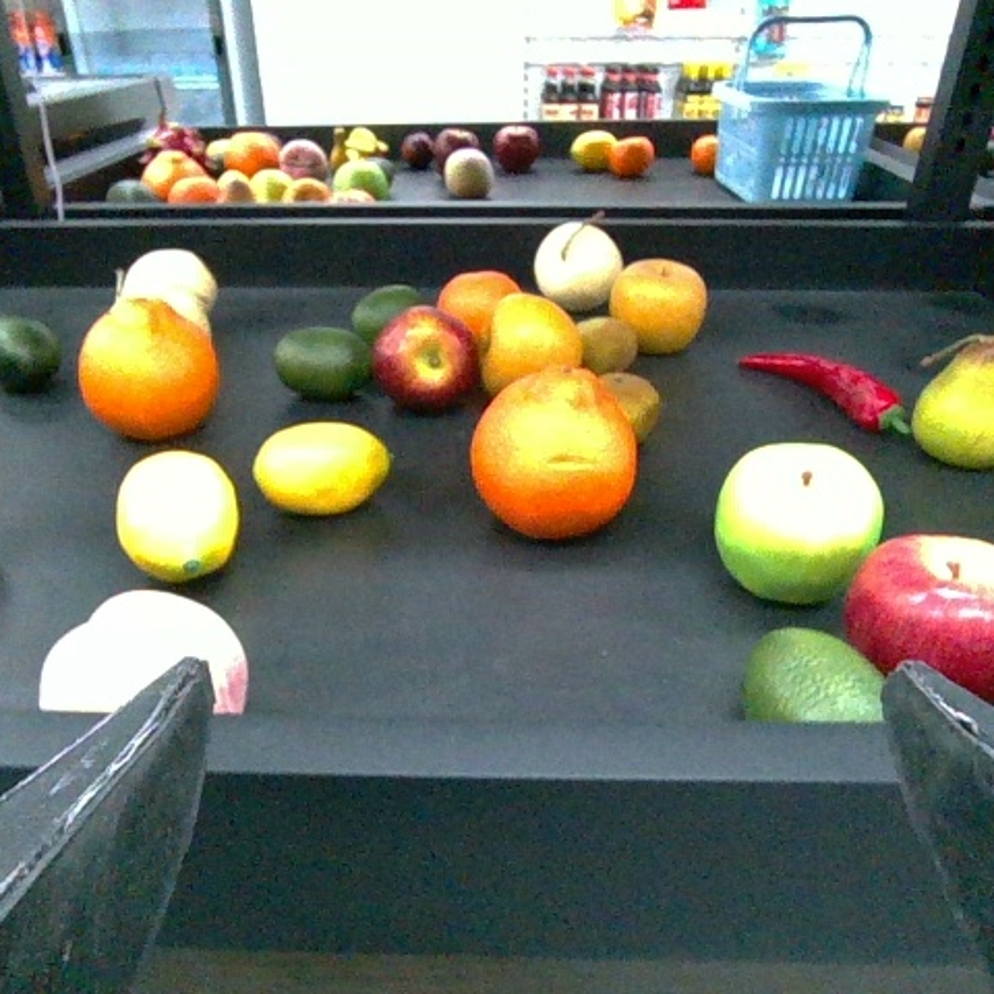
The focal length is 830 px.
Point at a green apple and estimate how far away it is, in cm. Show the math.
Pixel: (798, 516)
Endpoints: (713, 524), (883, 524)
Apparent span = 883 - 713 = 170 px
True span ≈ 8.3 cm
Distance from the camera = focal length * true span / apparent span = 830 * 8.3 / 170 = 40.5 cm
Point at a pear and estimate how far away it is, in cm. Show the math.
Pixel: (972, 404)
Endpoints: (973, 334), (973, 469)
Apparent span = 469 - 334 = 135 px
True span ≈ 9.4 cm
Distance from the camera = focal length * true span / apparent span = 830 * 9.4 / 135 = 57.8 cm
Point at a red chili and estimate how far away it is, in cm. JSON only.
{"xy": [827, 384], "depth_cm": 66.5}
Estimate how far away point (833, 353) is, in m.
0.75
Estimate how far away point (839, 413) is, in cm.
64.5
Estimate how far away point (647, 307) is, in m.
0.72
